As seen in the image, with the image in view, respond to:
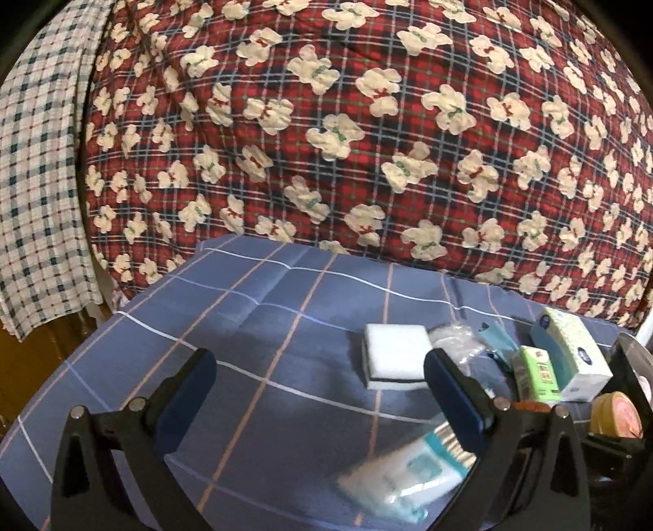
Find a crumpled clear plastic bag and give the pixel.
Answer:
[455, 341]

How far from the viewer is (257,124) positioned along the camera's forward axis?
309 millimetres

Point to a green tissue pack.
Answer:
(539, 374)

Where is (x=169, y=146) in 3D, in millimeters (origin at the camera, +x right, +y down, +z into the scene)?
(-304, -271, 387)

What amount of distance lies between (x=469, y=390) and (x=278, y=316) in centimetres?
20.5

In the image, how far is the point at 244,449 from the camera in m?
0.130

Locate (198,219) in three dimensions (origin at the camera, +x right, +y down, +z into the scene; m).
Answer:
(-0.245, -0.121, 0.455)

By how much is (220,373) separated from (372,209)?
0.963ft

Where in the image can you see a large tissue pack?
[571, 355]

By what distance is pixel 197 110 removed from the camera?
1.042 feet

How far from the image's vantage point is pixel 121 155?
0.383 meters

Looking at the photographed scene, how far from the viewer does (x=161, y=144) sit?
385mm

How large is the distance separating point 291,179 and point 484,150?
11.44 inches

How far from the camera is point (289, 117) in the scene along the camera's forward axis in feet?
0.976

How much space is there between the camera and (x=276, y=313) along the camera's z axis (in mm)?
258

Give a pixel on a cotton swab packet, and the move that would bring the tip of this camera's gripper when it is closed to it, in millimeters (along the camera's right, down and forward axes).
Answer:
(402, 470), offset (47, 72, -27)

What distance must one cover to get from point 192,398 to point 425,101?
377mm

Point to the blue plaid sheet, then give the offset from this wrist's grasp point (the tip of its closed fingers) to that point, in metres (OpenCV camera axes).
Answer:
(253, 311), offset (-0.069, -0.001, 0.125)

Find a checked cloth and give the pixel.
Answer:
(37, 184)

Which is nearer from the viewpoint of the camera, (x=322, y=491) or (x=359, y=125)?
(x=322, y=491)

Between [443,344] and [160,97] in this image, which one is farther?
[160,97]

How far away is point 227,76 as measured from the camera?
10.66 inches
